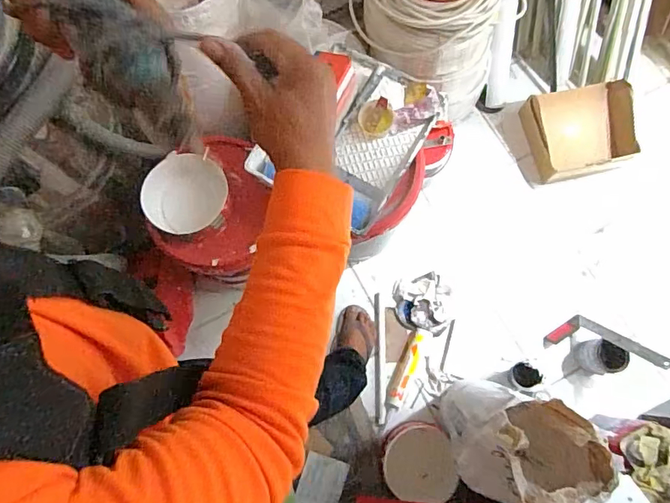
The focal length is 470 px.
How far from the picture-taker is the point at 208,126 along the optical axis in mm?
1050

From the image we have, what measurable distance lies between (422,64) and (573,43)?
607 millimetres

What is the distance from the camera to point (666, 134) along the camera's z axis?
4.540ft

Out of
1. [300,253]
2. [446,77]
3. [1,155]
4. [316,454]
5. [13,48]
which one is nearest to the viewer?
[300,253]

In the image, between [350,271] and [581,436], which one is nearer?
[581,436]

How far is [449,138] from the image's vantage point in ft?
3.945

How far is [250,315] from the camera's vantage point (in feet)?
1.210

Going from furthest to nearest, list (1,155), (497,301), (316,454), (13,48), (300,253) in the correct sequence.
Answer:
(497,301) > (316,454) > (1,155) > (13,48) > (300,253)

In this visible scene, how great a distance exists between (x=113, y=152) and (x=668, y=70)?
1.546 m

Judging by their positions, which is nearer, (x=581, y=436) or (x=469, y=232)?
(x=581, y=436)

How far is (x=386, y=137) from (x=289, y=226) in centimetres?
63.5

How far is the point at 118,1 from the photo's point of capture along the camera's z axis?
35.6cm

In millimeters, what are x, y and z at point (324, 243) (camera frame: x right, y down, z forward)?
(-8, -6, 382)

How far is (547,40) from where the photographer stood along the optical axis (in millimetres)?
1426

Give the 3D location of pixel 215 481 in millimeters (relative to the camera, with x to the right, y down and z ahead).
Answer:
(-69, 133, 276)

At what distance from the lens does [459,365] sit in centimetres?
123.2

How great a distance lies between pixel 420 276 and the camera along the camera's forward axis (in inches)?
51.73

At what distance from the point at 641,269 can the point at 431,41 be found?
882 mm

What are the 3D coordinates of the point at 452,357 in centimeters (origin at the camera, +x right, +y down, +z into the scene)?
(31.5, 28.3, 124.6)

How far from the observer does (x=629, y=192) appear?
1330mm

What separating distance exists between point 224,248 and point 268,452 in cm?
71.1

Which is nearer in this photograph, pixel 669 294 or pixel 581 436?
pixel 581 436

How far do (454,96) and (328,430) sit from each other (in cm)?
89.7
